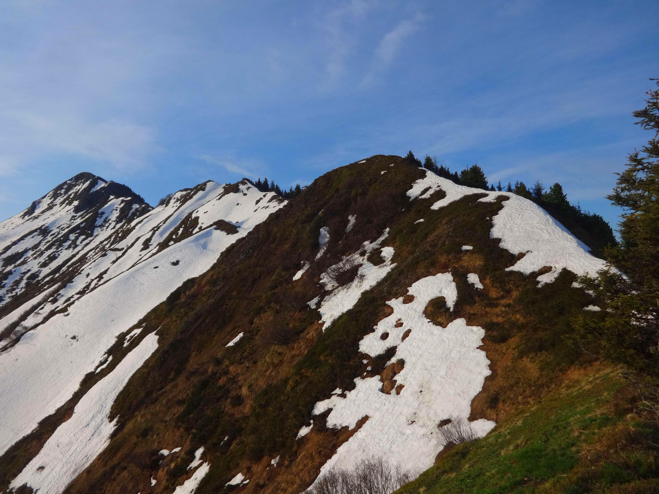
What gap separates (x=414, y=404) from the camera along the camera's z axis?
21.0 meters

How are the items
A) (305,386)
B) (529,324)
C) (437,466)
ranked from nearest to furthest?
(437,466) < (529,324) < (305,386)

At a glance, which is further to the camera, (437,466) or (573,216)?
(573,216)

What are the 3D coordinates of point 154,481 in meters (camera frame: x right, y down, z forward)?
(-15.49, 20.83, 28.50)

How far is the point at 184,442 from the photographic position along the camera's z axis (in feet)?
100

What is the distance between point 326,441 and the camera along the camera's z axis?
22.3m

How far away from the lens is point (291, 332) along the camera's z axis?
115 feet

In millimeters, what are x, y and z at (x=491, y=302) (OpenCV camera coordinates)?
(12282, 4175, 24297)

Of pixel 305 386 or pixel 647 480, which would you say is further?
pixel 305 386

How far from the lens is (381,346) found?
26734mm

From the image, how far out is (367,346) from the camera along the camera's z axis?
27.6 m

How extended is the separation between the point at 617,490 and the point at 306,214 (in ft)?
172

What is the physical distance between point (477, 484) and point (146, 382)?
4198cm

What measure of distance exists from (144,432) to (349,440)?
2545cm

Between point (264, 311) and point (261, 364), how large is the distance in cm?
939

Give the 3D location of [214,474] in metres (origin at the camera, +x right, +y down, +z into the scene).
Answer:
(-9.12, 17.97, 25.39)

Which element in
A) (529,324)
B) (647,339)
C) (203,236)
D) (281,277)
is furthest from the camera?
(203,236)

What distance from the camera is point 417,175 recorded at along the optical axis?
173ft

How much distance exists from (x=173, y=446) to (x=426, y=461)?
25.6 metres

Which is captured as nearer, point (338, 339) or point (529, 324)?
point (529, 324)

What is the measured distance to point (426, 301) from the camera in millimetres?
27828

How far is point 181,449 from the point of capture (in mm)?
29906

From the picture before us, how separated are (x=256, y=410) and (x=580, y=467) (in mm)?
24890
